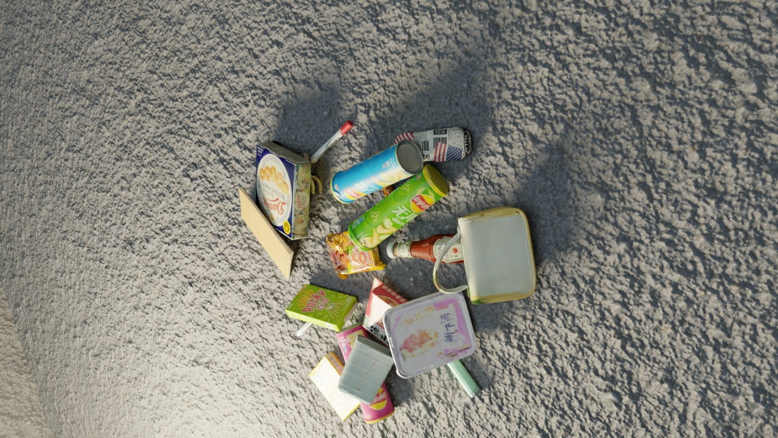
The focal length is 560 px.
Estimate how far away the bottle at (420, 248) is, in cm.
110.1
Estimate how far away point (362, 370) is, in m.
1.126
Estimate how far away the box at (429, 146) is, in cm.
108.0
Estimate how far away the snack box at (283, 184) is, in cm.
127.9
